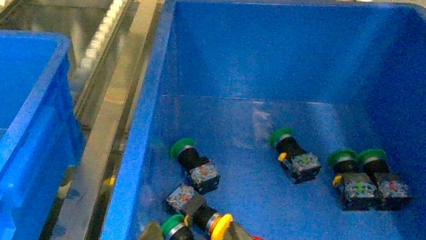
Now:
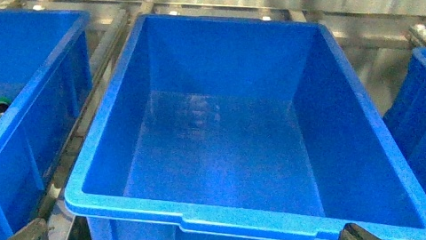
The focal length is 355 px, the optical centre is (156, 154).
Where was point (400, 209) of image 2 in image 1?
out of view
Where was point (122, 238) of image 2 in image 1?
out of view
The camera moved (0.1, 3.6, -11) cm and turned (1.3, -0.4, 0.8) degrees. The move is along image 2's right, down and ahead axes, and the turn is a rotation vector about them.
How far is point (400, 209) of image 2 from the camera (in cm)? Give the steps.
In image 1: out of view, so can't triangulate
Depth ≈ 34.8 cm
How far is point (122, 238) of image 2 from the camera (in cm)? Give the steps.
In image 1: out of view, so can't triangulate
Depth ≈ 37.6 cm
